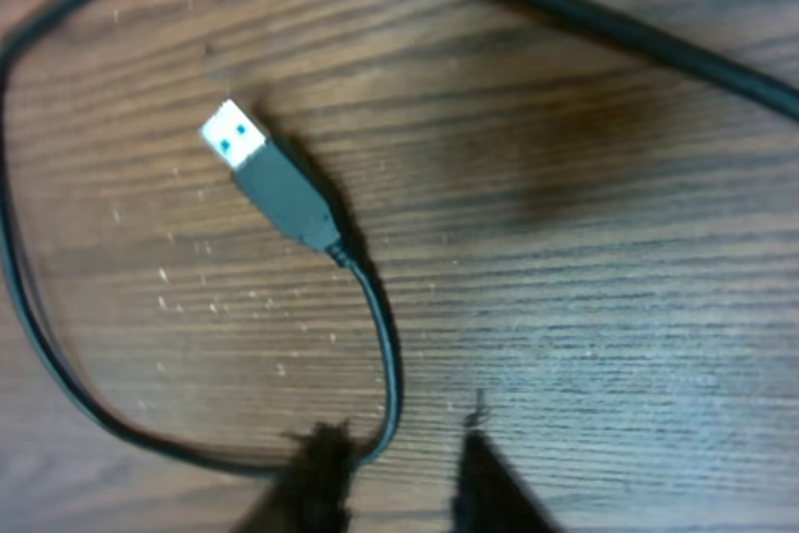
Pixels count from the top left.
depth of the USB plug at pixel (292, 196): 12.8 centimetres
width across the USB plug at pixel (292, 196): 1.6 centimetres
the USB plug at pixel (292, 196) size along longest axis: 4.2 centimetres
